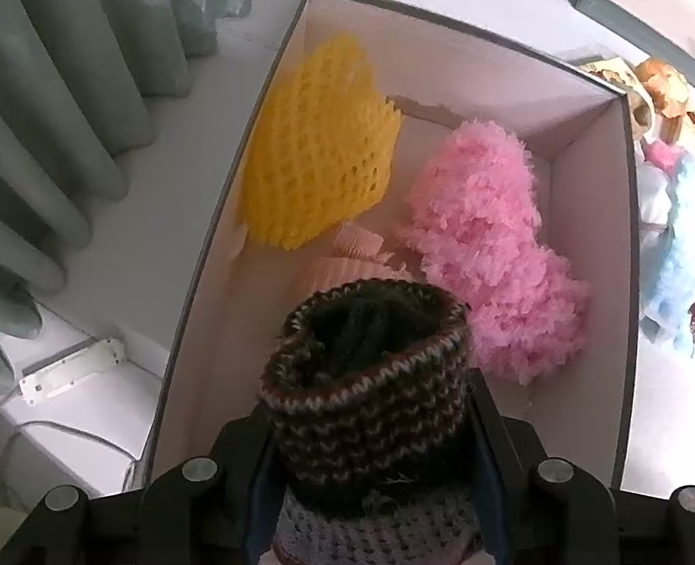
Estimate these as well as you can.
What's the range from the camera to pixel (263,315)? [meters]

Depth: 0.256 meters.

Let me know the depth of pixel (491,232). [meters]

It's 0.222 meters away.

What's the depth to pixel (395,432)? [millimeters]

Maybe 81 millimeters.

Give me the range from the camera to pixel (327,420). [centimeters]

It's 7.8 centimeters away.

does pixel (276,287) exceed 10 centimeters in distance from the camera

yep

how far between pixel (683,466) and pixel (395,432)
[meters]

About 0.328 meters, straight-line.

